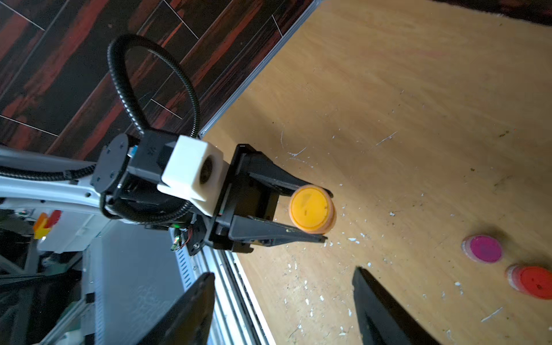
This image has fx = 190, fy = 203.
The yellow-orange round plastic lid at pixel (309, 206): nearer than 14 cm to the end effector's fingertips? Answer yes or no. Yes.
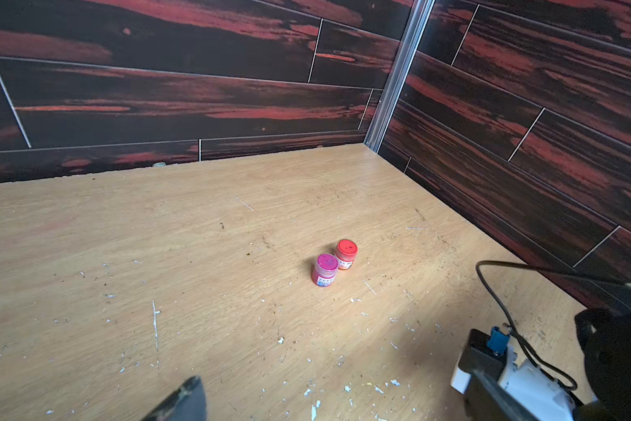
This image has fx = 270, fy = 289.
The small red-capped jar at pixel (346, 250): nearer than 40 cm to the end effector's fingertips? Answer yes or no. Yes.
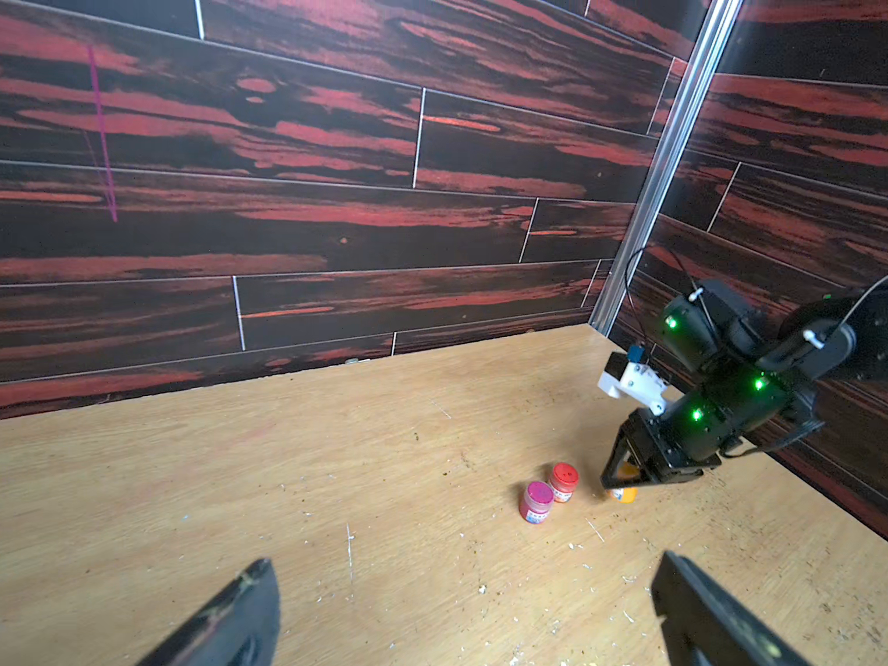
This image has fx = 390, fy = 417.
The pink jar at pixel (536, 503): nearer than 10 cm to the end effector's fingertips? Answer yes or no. No.
